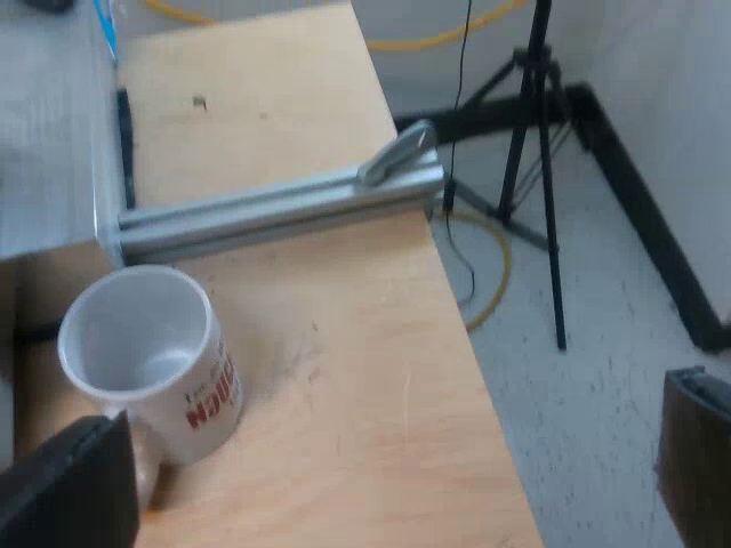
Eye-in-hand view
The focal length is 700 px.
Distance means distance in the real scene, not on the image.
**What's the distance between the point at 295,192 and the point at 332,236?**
Around 4.4 centimeters.

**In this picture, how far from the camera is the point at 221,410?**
Around 41.0 centimeters.

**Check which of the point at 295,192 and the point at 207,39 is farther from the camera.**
The point at 207,39.

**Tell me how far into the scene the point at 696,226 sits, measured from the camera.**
Around 131.4 centimeters.

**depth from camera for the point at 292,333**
Around 48.1 centimeters.

